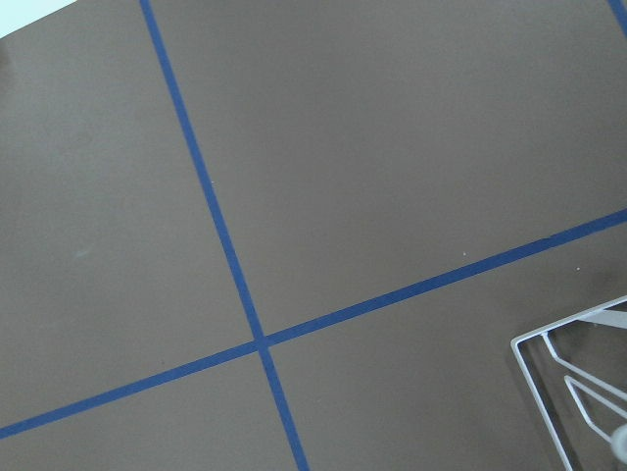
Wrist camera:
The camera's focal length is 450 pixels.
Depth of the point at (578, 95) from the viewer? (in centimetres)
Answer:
39.3cm
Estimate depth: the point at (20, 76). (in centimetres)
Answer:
47.6cm
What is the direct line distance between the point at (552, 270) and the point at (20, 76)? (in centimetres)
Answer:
55.5cm
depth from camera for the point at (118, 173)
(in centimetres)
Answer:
45.1cm
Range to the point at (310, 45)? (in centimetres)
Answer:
43.2cm
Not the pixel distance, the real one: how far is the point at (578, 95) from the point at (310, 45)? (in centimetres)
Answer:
24.4cm
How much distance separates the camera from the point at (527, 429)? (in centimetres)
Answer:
38.0cm
